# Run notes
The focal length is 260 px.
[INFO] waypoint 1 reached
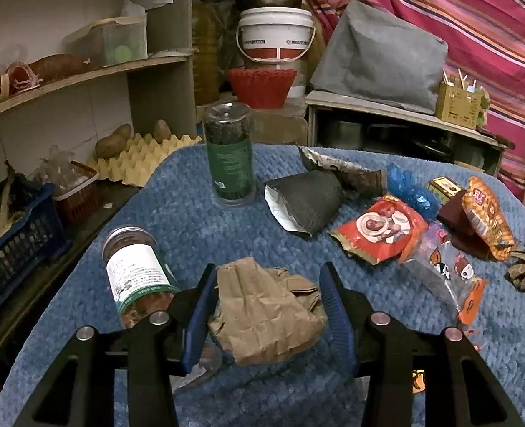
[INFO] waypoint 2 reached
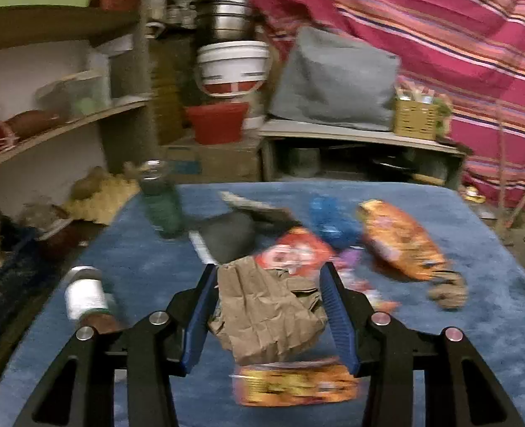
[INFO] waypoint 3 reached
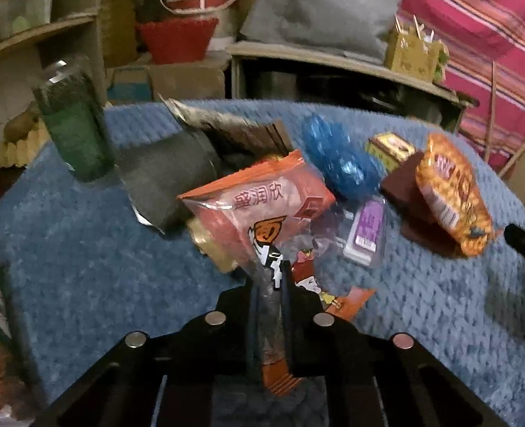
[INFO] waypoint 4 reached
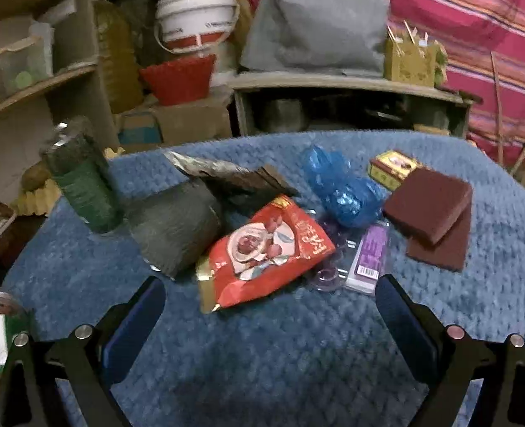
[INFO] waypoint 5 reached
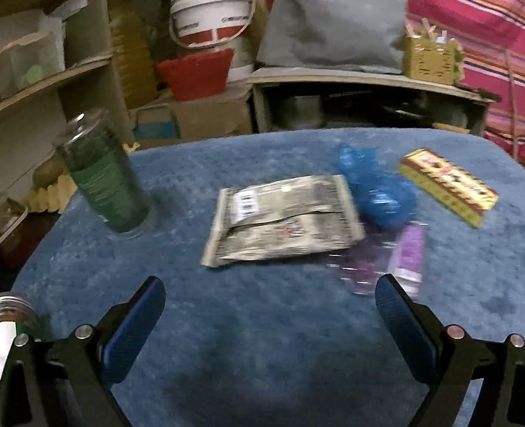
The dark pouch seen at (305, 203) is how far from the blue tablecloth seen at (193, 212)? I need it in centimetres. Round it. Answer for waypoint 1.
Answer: roughly 14 centimeters
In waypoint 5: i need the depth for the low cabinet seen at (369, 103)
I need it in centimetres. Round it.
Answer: roughly 75 centimeters
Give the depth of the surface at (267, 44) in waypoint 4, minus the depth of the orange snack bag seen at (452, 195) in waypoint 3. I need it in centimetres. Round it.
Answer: 58 centimeters
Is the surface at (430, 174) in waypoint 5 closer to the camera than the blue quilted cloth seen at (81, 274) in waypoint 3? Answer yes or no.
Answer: no
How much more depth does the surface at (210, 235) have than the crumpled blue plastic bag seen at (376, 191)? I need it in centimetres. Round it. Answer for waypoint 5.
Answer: roughly 5 centimeters
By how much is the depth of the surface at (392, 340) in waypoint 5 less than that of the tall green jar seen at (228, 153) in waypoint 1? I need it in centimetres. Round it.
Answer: 15 centimeters
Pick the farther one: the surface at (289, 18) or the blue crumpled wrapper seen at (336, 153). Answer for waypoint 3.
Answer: the surface at (289, 18)
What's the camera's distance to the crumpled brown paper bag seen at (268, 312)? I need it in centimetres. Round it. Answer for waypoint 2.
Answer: roughly 9 centimeters
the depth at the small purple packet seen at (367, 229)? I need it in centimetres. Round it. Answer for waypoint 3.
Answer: roughly 19 centimeters
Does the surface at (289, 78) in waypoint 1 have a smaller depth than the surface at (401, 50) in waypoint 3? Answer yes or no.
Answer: no
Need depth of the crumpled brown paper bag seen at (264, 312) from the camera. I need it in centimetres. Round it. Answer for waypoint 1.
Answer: roughly 9 centimeters
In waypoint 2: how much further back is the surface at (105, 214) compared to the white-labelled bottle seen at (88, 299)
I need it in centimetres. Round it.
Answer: roughly 41 centimeters
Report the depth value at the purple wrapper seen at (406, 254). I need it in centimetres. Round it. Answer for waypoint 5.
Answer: roughly 17 centimeters
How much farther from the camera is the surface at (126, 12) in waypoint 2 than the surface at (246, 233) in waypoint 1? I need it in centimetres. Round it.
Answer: 21 centimeters
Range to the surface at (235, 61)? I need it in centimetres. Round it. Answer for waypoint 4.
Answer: roughly 82 centimeters
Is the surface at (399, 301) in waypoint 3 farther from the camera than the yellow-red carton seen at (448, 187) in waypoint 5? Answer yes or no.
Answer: no
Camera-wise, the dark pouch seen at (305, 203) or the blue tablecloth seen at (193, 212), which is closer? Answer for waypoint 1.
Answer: the dark pouch
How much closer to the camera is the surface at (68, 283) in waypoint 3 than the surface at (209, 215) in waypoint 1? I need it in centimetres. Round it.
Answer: 17 centimeters
